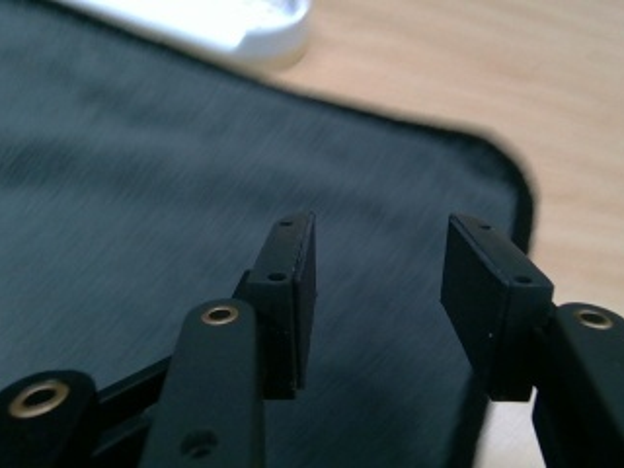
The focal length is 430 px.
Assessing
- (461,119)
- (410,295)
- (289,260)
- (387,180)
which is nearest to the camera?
(289,260)

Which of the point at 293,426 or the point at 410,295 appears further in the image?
the point at 410,295

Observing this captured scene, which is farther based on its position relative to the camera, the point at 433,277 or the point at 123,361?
the point at 433,277

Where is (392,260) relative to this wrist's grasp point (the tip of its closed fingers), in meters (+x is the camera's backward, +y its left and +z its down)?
(-0.054, -0.014, 0.004)

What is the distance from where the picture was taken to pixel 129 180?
0.598 ft

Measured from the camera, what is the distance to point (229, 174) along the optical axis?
0.187 meters

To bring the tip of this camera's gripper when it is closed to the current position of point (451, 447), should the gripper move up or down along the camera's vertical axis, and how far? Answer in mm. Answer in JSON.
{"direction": "down", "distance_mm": 59}

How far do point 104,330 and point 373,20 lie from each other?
0.247m

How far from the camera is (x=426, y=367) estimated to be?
140mm

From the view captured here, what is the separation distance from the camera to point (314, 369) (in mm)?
139

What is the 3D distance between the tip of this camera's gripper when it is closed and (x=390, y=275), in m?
0.052

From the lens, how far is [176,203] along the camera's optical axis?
176 mm

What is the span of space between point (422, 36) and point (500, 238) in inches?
8.93

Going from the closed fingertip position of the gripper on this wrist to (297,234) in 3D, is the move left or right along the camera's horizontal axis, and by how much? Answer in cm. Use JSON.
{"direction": "left", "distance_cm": 2.1}

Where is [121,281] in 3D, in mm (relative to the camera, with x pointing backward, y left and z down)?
(-154, 66, 17)

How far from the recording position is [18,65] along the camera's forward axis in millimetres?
223

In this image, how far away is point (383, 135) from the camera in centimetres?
21.0

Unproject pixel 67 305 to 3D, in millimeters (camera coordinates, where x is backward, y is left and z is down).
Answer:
(-148, 81, 24)

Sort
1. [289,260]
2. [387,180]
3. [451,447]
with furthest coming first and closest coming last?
[387,180] → [451,447] → [289,260]

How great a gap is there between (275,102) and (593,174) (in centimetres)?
16.6

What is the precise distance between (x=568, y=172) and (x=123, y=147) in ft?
0.695

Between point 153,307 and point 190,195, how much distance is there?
0.050 m

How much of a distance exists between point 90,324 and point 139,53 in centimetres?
15.8

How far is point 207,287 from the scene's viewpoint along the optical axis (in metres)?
0.155

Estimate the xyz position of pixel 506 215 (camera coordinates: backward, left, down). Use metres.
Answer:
(-0.183, -0.087, -0.008)

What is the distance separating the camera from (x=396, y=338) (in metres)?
0.146
